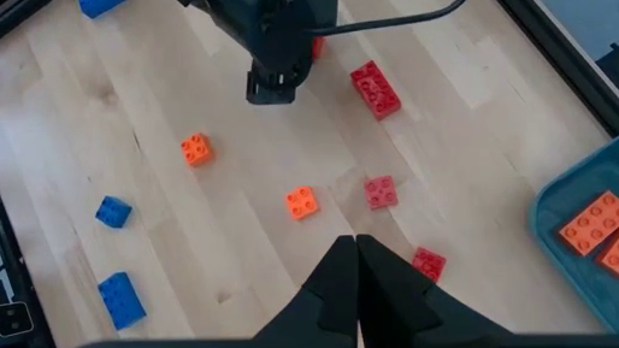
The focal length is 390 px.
1. The small blue block at column 116, row 288 is fixed in place; which horizontal direction should the red block at column 370, row 82 be shifted to reach it?
left
2. In this image, would the orange two-by-four brick at column 606, row 214 be right or left of the red block at column 370, row 82?
right
3. Taking the small blue block at column 116, row 288 as the fixed target, in which direction, right or left, must the small orange brick at column 300, row 200 travel within the frame?
left
4. To land on the small blue block at column 116, row 288, should the small orange brick at column 300, row 200 move up or down on screen?
down
5. Is the small blue block at column 116, row 288 slimmer than 9 cm? Answer yes or no.
Yes.
6. If the red block at column 370, row 82 were slid to the orange two-by-four brick at column 606, row 214, which way would it move in the image, down or up?
down
